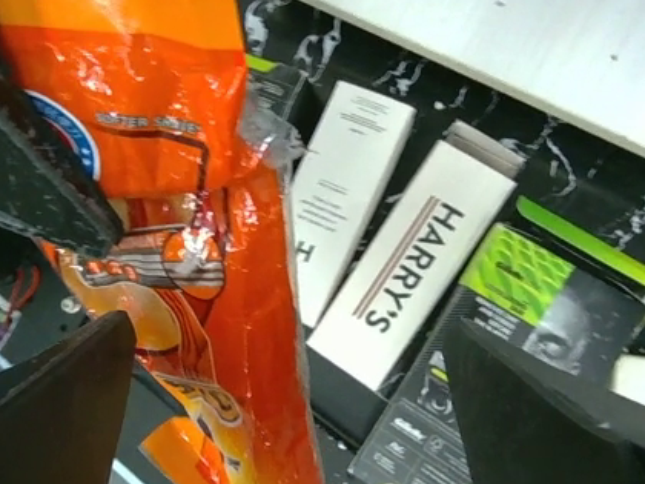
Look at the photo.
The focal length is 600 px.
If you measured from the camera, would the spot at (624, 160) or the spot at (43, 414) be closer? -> spot at (43, 414)
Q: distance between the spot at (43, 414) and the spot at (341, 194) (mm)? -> 339
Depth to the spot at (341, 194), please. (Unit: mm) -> 413
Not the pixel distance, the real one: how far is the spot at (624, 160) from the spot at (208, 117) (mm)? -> 389
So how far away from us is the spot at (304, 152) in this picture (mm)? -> 428
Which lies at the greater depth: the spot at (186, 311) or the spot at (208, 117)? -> spot at (186, 311)
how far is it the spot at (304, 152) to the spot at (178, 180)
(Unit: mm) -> 320
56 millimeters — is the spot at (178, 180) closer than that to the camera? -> no
